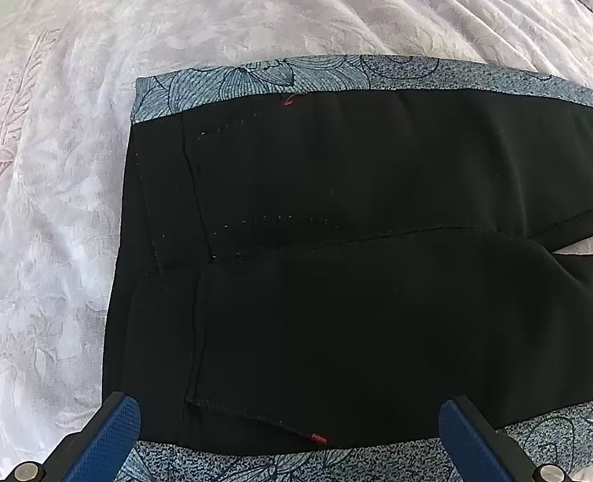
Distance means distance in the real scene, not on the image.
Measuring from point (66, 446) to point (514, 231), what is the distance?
234 millimetres

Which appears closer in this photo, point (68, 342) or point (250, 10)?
point (68, 342)

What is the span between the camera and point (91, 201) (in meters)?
0.222

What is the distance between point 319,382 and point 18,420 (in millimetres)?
219

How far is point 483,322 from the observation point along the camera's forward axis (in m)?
0.159

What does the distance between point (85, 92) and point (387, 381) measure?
31.3cm

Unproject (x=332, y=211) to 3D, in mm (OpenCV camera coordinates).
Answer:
(20, -17, 199)

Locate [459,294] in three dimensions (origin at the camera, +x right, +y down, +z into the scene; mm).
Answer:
(82, 25, 166)

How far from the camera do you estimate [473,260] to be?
0.172 meters

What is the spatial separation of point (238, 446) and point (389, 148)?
186mm

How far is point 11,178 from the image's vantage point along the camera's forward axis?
23.5 centimetres

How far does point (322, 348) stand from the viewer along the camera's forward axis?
166mm

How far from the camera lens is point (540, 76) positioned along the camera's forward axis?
23.5 cm

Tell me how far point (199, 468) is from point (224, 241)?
0.409 ft

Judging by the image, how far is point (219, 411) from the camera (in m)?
0.161

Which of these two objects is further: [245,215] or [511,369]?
[245,215]

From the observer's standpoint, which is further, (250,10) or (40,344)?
(250,10)

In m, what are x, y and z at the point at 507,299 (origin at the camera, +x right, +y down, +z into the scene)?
(0.110, 0.027, 0.162)

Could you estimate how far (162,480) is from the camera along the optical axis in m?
0.147

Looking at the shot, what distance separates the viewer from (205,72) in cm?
24.4

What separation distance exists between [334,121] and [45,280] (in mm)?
223
